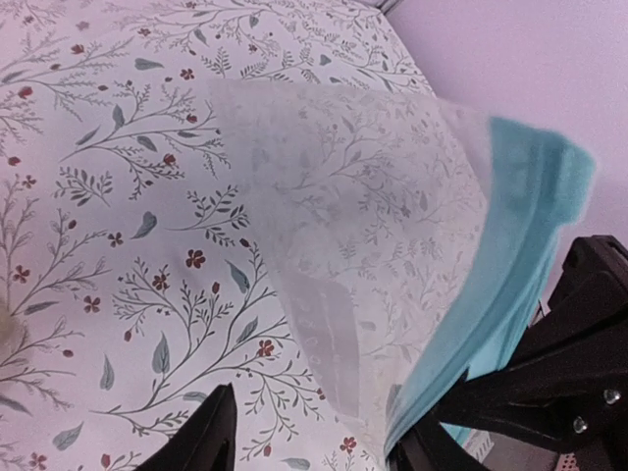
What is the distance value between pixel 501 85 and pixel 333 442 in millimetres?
655

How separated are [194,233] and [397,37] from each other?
2.008ft

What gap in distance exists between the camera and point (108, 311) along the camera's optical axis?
0.214 meters

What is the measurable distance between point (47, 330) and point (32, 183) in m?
0.118

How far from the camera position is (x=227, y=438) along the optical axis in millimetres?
81

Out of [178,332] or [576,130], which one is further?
[576,130]

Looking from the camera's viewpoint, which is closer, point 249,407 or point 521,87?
point 249,407

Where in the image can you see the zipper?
(510,255)

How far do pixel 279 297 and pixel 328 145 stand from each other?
0.626 ft

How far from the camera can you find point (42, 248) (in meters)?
0.198

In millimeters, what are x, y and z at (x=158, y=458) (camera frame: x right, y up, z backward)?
(-32, -48, -55)

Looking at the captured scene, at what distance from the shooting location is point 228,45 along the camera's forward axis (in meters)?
0.358

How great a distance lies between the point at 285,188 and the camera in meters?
0.336

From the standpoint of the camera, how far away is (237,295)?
275 millimetres

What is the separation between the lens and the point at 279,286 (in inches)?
11.81

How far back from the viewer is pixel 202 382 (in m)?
0.235

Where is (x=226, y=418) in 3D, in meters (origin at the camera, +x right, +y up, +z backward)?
(-0.024, -0.052, -0.081)

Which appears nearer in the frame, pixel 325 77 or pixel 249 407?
pixel 249 407
